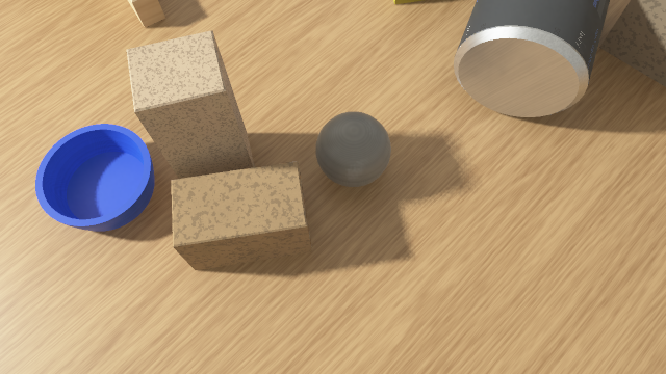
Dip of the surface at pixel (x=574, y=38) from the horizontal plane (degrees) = 30
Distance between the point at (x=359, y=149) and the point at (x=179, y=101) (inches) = 3.8
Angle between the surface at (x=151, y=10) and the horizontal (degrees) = 90
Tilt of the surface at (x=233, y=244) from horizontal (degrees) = 90
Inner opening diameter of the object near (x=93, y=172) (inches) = 2.2
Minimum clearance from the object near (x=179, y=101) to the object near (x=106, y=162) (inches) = 0.6
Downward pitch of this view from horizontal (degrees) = 65
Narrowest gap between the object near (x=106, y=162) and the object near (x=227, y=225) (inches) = 0.9
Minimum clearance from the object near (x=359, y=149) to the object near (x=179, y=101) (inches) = 1.4
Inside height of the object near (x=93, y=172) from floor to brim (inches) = 0.8
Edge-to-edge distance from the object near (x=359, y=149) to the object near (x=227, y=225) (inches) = 0.5
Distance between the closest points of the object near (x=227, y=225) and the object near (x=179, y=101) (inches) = 0.3
